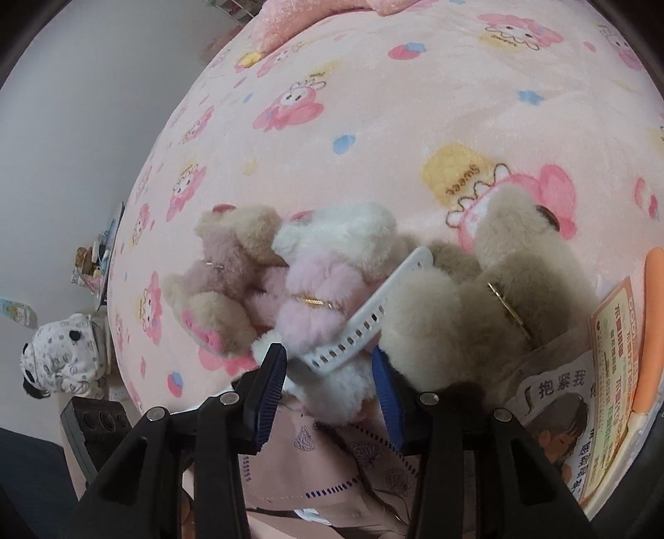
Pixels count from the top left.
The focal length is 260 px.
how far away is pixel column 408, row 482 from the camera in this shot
0.101 metres
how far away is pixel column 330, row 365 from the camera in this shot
0.110 metres
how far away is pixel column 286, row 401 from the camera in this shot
0.149 metres
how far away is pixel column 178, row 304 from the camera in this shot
0.131 metres
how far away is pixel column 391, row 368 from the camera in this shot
0.089 metres
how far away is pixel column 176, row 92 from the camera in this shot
1.176 metres
